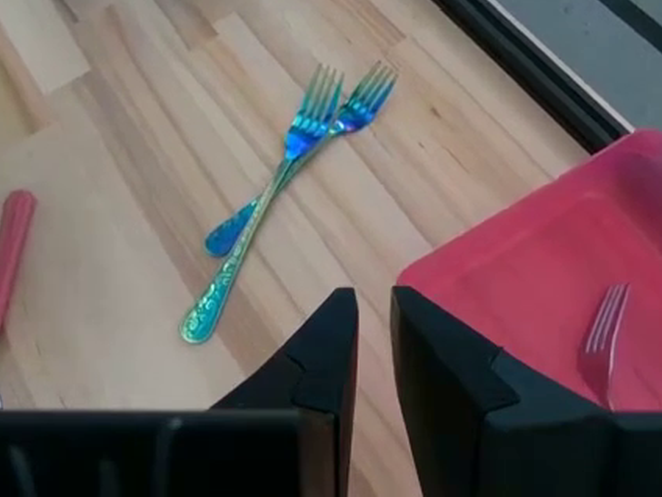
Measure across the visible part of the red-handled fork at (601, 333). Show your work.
True span ≈ 6.2 cm
Opposite edges: (594, 391), (608, 290)
Apparent span = sqrt((608 - 594)^2 + (391 - 290)^2) = 102 px
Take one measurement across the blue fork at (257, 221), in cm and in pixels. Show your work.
True span ≈ 21.8 cm
Opposite edges: (193, 342), (337, 72)
Apparent span = sqrt((337 - 193)^2 + (342 - 72)^2) = 306 px
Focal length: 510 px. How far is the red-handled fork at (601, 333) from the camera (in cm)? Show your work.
Distance from the camera = focal length * true span / apparent span = 510 * 6.2 / 102 = 31.0 cm
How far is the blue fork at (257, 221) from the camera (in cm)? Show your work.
Distance from the camera = focal length * true span / apparent span = 510 * 21.8 / 306 = 36.3 cm
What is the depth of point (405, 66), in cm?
38.4
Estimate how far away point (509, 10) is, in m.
1.462
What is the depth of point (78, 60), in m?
0.396
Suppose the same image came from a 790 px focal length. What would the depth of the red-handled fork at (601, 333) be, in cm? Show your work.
Distance from the camera = focal length * true span / apparent span = 790 * 6.2 / 102 = 48.0 cm
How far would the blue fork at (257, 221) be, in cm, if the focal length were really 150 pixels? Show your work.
Distance from the camera = focal length * true span / apparent span = 150 * 21.8 / 306 = 10.7 cm
